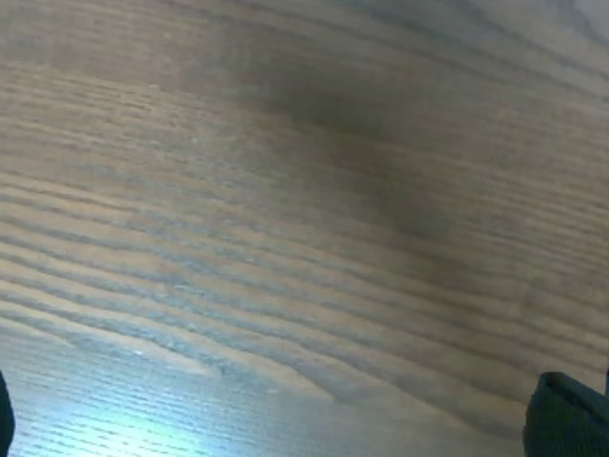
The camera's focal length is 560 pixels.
Along the viewing direction, how far away is the spot at (57,71)? No need to be exact.
Answer: approx. 0.30 m
Find the real distance, not the image one, between the spot at (326,187) and the spot at (578,414). No need to be exact.
Answer: approx. 0.23 m
Say which is more distant from the camera: the spot at (578,414) or the spot at (428,82).
Answer: the spot at (428,82)
